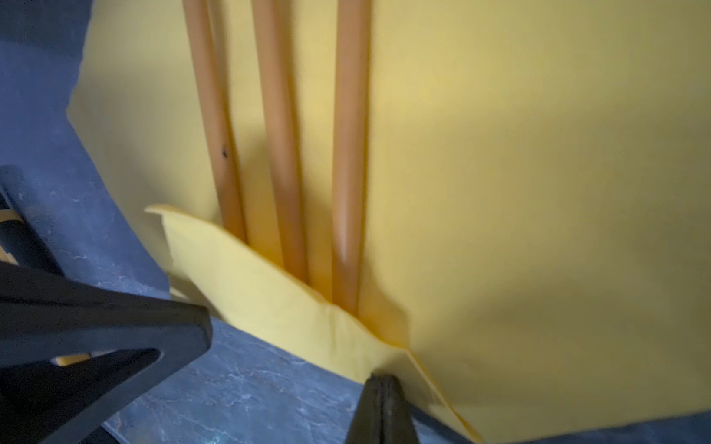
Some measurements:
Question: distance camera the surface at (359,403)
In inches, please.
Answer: 3.1 in

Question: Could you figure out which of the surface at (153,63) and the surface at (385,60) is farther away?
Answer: the surface at (153,63)

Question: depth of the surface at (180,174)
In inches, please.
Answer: 4.8 in

